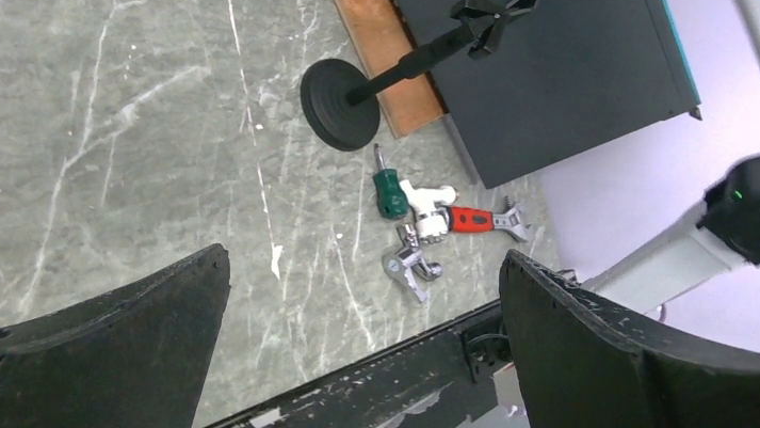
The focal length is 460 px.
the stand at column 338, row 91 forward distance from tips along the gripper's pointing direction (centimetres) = 35
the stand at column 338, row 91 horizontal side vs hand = left
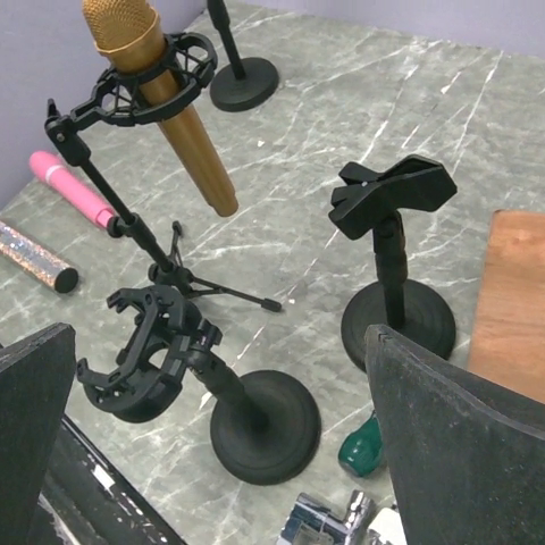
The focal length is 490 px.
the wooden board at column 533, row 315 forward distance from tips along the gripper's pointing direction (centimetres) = 18
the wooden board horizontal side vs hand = right
